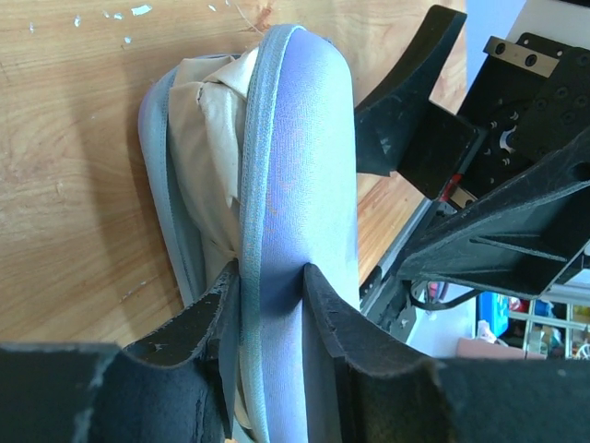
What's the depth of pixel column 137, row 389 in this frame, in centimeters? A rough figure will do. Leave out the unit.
4
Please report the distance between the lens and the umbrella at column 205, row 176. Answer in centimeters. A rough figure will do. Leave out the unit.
13
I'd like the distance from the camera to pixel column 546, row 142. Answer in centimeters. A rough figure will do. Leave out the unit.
19
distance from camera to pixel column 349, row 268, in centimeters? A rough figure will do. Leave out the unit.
17
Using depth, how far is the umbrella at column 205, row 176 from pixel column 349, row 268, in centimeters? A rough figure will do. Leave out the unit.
8
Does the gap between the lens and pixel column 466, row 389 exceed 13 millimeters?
Yes
